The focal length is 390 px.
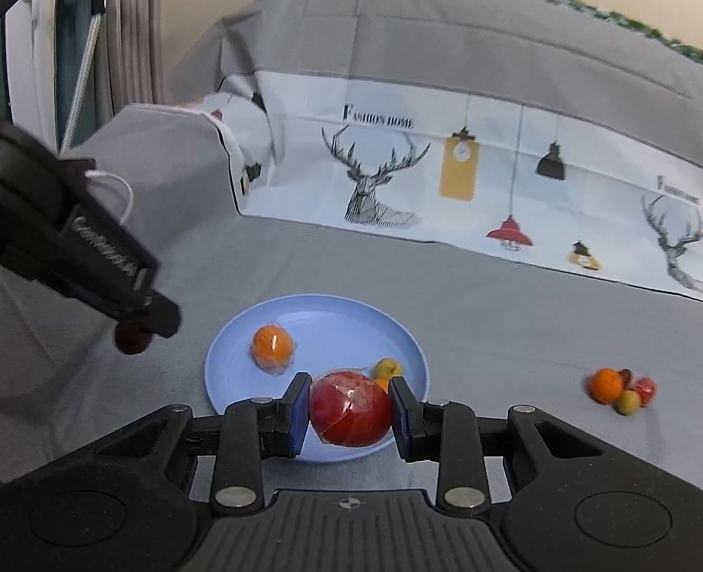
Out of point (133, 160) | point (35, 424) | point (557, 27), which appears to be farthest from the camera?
point (557, 27)

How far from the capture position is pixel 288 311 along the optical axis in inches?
15.85

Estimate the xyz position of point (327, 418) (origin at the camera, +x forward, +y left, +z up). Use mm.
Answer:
(119, 8, -42)

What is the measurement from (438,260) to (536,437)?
47.5 cm

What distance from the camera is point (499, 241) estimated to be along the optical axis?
0.591m

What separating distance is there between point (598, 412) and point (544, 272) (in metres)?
0.256

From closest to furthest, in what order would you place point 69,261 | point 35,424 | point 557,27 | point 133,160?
point 69,261 < point 35,424 < point 133,160 < point 557,27

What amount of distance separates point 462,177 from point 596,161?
256 millimetres

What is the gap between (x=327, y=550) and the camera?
4.5cm

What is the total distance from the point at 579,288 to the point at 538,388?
0.233 meters

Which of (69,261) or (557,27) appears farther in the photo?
(557,27)

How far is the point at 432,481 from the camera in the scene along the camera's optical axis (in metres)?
0.267

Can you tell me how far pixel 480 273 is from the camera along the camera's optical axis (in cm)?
51.7

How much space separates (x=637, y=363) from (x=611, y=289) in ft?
0.543

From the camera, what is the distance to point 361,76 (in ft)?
2.042

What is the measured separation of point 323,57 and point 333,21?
8.0 cm

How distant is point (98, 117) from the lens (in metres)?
0.744

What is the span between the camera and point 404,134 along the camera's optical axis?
25.25 inches

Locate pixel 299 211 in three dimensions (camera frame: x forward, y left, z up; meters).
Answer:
(0.625, 0.085, 0.122)

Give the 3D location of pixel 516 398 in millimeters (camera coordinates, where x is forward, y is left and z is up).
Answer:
(341, -160, -108)

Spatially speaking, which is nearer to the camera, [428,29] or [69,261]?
[69,261]

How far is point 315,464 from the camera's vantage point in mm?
276
